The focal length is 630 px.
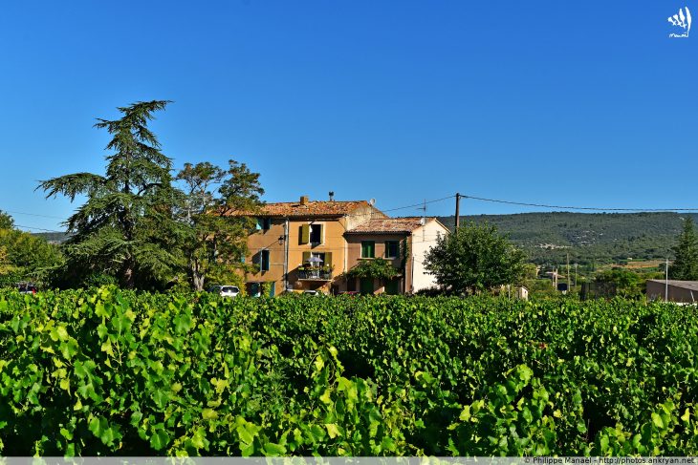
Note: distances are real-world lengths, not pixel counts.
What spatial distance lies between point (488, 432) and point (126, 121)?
99.7ft

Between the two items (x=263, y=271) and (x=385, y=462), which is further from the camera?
(x=263, y=271)

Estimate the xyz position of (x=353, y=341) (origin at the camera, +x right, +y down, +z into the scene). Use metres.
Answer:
(0.08, 1.92, 11.09)

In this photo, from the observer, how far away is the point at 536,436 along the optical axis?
4.14 metres

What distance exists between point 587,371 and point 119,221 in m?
27.3

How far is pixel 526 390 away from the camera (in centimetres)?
632

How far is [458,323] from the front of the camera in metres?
11.9

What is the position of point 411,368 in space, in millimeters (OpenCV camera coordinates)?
(827, 1792, 8305)

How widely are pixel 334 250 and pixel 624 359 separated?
33539 mm

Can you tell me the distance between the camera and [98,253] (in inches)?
1148

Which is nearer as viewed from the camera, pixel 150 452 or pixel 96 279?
pixel 150 452

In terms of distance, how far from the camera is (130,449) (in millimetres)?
5074

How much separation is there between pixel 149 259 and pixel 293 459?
89.0ft

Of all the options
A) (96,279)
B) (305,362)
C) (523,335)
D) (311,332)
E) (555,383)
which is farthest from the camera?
(96,279)

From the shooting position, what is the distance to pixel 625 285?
43969 millimetres

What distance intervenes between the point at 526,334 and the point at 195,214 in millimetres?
27294

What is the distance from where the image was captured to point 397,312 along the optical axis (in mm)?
11383

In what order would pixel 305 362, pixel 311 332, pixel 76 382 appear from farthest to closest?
pixel 311 332
pixel 305 362
pixel 76 382

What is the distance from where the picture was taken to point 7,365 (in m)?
5.39

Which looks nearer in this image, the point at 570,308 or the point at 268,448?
the point at 268,448

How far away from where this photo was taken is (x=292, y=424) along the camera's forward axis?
3908 millimetres

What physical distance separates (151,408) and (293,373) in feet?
15.5

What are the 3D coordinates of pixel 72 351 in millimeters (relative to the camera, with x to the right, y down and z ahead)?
(-2111, 911, 4797)
